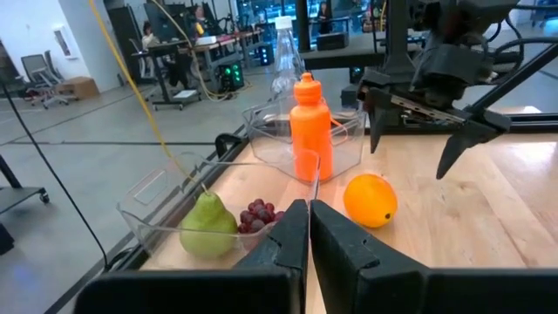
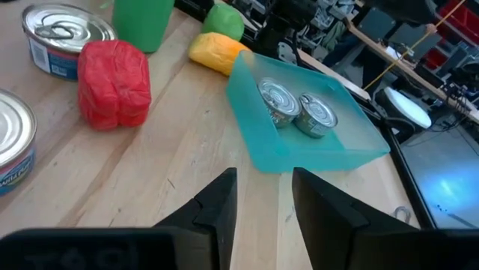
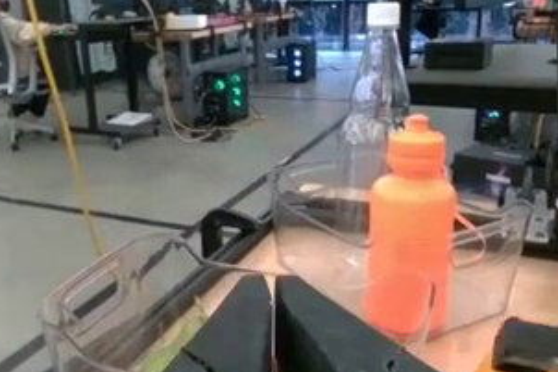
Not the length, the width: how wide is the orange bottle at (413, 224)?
Side to side, the width of the orange bottle at (413, 224) is about 2.6 inches.
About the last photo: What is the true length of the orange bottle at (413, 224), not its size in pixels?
Lengthwise, the orange bottle at (413, 224) comes in at around 7.6 inches.
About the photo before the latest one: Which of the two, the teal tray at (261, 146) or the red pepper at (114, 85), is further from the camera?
Of the teal tray at (261, 146) and the red pepper at (114, 85), the more distant from the viewpoint is the teal tray.
